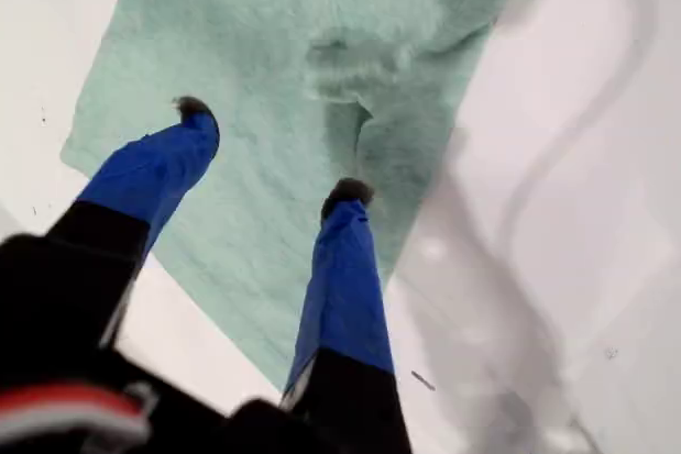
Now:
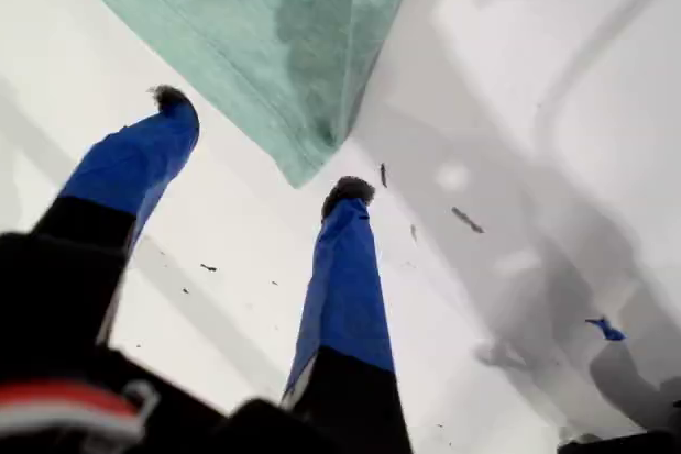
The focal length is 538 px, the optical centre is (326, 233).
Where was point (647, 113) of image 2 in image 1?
[512, 284]
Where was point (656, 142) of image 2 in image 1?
[522, 301]
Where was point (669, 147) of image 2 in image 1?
[530, 304]
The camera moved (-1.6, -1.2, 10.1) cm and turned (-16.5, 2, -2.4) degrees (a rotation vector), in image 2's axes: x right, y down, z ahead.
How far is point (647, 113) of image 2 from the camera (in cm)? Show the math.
Match in image 1: (512, 284)
Lens distortion: small
With the camera's turn undone = (512, 284) rotated by (16.5, -2, 2.4) degrees = (494, 135)
Shift in x = 494 − 647 = -153 px
Pixels from centre = 494 − 326 = 168 px
Depth = (focal length × move right − pixels from centre × move ahead) / shift = (538 × (-1.6) − 168 × 10.1) / (-153) = (-860.8 − 1696.8) / (-153) = -2557.6 / (-153) = 16.7 cm
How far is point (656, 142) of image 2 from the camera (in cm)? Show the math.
Match in image 1: (522, 301)
Lens distortion: small
With the camera's turn undone = (522, 301) rotated by (16.5, -2, 2.4) degrees = (502, 153)
Shift in x = 502 − 656 = -154 px
Pixels from centre = 502 − 326 = 176 px
Depth = (focal length × move right − pixels from centre × move ahead) / shift = (538 × (-1.6) − 176 × 10.1) / (-154) = (-860.8 − 1777.6) / (-154) = -2638.4 / (-154) = 17.1 cm
